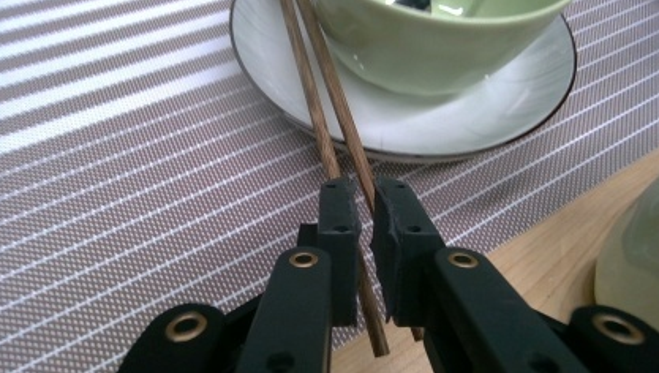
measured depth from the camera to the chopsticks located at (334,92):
133 mm
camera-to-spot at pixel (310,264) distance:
70 mm
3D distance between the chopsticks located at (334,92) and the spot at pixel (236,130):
68 mm
